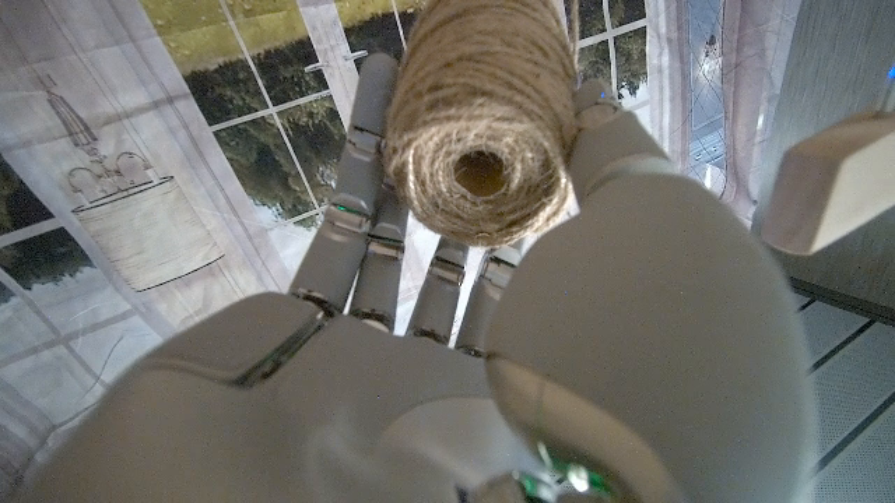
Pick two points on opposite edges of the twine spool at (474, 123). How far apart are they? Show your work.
Actual size ≈ 5.4 cm
Edge pixels: (388, 123), (574, 123)
Size in the image = 574 - 388 = 186 px
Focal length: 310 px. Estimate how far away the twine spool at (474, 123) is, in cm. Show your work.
Depth = focal length · actual size / size in the image = 310 · 5.4 / 186 = 9.0 cm
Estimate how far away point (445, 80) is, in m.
0.084
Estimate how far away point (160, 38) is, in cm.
34.3
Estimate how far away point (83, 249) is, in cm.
37.9
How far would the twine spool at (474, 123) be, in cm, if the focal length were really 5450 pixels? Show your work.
Depth = focal length · actual size / size in the image = 5450 · 5.4 / 186 = 158.2 cm
